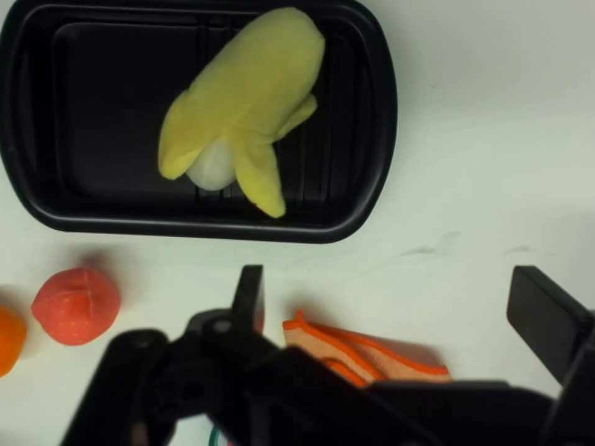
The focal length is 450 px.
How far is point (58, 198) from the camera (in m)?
0.316
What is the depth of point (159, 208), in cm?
31.4
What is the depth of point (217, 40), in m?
0.300
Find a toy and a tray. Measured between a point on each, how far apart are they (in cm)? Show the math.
Toy: pixel (256, 80), depth ≈ 24.7 cm
Tray: pixel (113, 111), depth ≈ 31.4 cm
Offset in the image plane ≈ 10.4 cm
Depth offset = 31.4 − 24.7 = 6.7 cm
Straight-line distance = √(offset in the image plane² + depth offset²) = √(10.4² + 6.7²) = 12.4 cm
